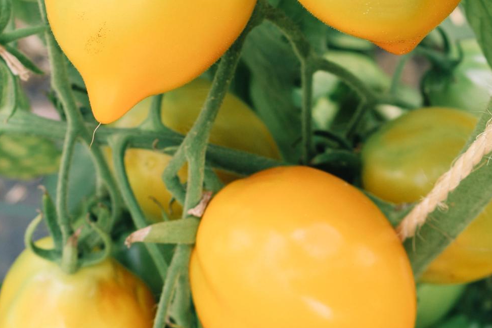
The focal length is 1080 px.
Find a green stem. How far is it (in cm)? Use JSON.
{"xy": [133, 202], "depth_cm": 33.1}
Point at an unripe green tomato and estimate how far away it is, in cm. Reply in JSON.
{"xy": [420, 170], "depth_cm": 34.9}
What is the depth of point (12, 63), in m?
0.30
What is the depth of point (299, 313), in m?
0.29
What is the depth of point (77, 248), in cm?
34.3
